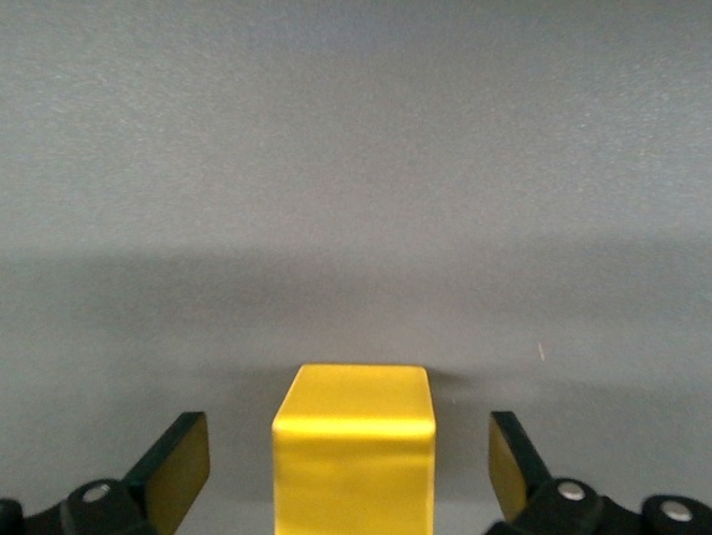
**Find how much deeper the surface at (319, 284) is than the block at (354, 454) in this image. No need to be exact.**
0.04m

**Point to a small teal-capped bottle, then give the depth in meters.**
Not in view

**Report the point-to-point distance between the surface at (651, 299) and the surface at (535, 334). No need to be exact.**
0.05m

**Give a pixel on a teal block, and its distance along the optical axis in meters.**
Not in frame

